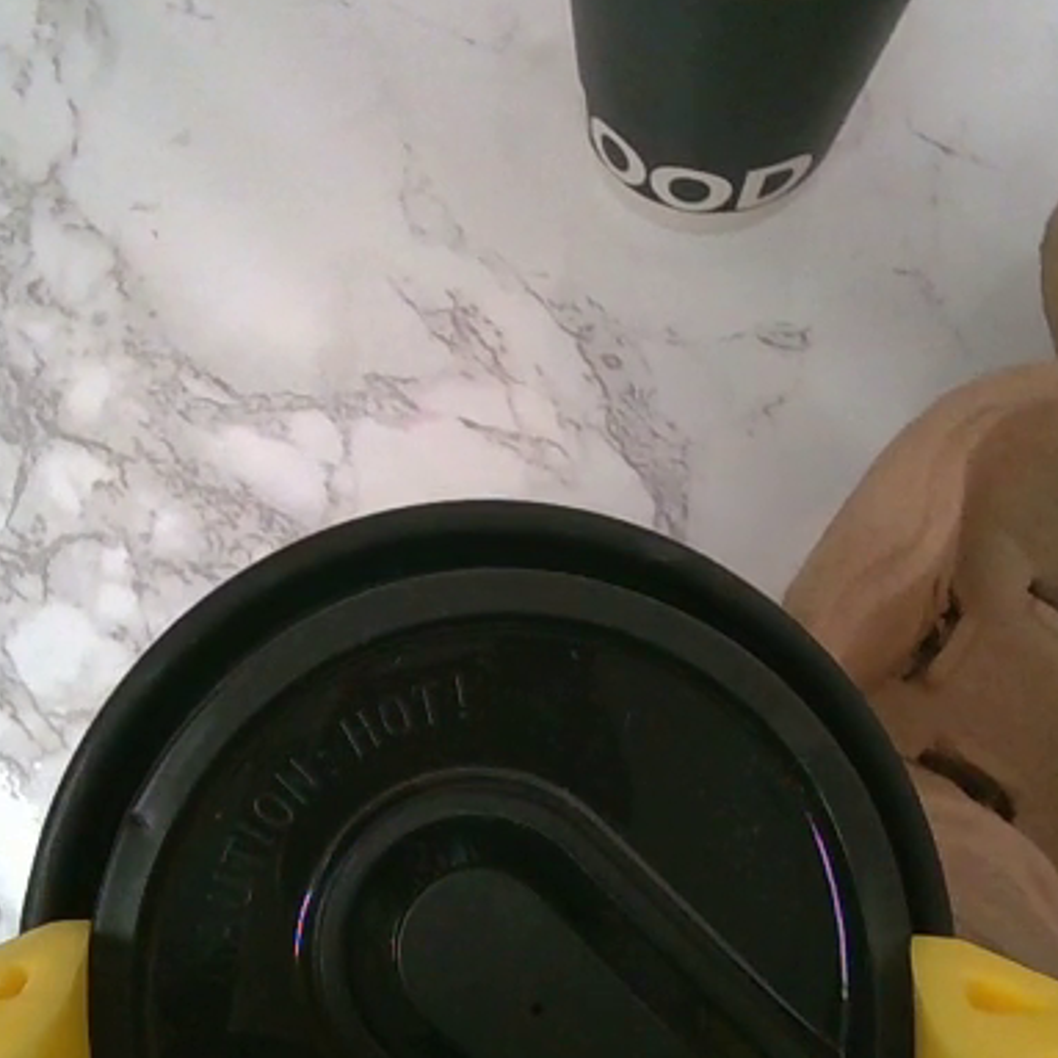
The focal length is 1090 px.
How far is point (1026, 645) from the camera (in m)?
0.23
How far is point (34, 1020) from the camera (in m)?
0.08
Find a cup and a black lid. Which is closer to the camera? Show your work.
Cup: pixel (727, 29), depth ≈ 20.6 cm
Black lid: pixel (495, 857), depth ≈ 9.0 cm
Depths: 9.0 < 20.6
Closer to the camera: black lid
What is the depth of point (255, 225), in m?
0.29
